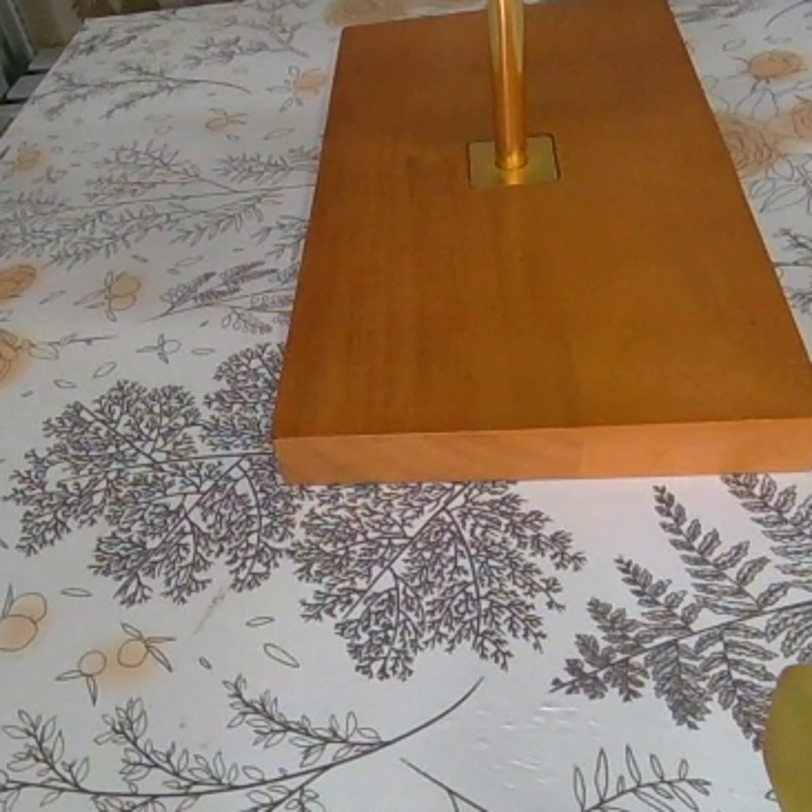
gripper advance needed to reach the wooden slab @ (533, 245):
15.7 cm
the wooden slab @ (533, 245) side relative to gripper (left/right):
right
